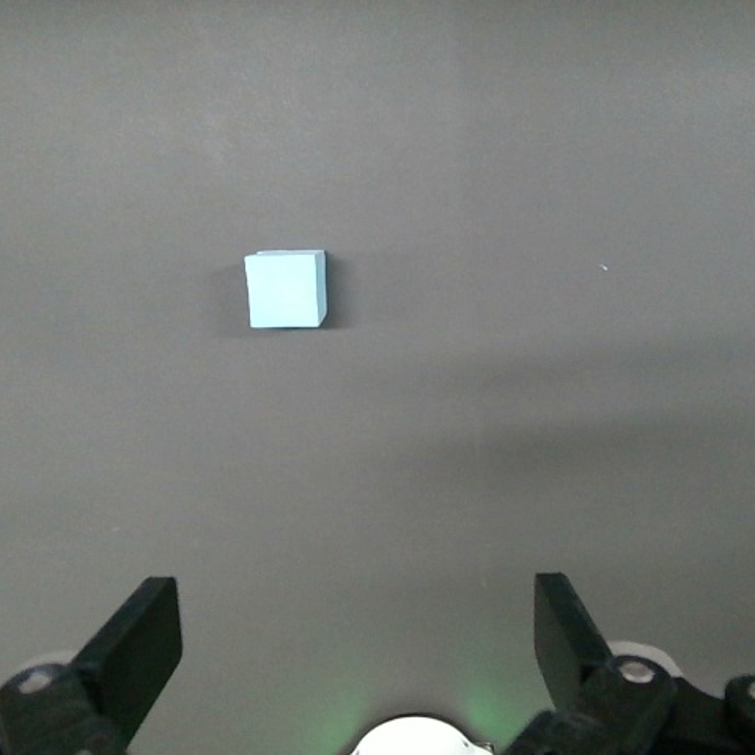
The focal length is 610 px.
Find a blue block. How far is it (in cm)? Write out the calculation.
Location: (287, 279)
Edge pixels: (248, 290), (324, 287)
Size in the image = √((324 − 248)² + (290 − 287)²) = 76 px
Actual size ≈ 6.2 cm
Distance from the camera = focal length × actual size ÷ size in the image = 610 × 6.2 ÷ 76 = 49.8 cm
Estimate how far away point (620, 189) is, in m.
0.542
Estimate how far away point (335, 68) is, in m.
0.515
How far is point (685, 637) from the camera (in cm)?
66.9
